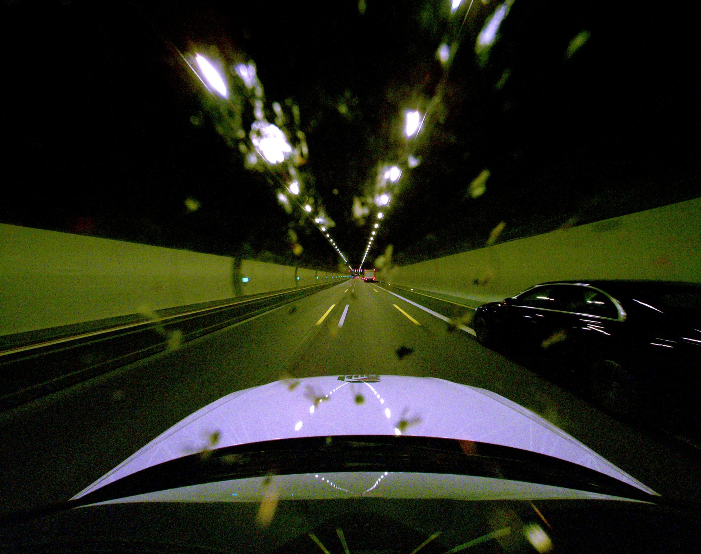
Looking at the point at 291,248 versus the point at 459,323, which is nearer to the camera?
the point at 459,323

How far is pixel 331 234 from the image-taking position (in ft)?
127

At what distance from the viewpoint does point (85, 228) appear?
29.4 feet

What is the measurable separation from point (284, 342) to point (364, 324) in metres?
2.94

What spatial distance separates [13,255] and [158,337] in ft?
19.3

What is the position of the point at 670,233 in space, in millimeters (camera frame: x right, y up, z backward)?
(7134, 934, -5930)

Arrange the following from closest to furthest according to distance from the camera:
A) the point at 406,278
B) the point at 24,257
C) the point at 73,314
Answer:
1. the point at 24,257
2. the point at 73,314
3. the point at 406,278

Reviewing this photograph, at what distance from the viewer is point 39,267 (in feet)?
26.0

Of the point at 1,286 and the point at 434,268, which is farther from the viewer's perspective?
the point at 434,268

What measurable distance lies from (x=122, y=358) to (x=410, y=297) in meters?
16.4

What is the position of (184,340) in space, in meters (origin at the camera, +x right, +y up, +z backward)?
(-4.16, -1.56, -6.37)

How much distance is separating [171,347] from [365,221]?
26.1m

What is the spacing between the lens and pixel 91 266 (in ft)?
31.2

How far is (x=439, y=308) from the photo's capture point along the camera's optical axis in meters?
12.1

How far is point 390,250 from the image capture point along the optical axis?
40809 mm

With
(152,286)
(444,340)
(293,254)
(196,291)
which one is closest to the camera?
(444,340)

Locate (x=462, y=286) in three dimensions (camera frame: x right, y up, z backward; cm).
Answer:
(728, -72, -1784)

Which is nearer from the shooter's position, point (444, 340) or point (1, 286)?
point (444, 340)

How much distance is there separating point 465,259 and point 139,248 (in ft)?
57.8

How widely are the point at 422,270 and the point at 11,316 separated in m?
27.6

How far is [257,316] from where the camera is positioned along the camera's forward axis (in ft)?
34.3

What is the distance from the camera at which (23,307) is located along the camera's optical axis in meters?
7.47

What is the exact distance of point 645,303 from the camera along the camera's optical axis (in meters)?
2.72
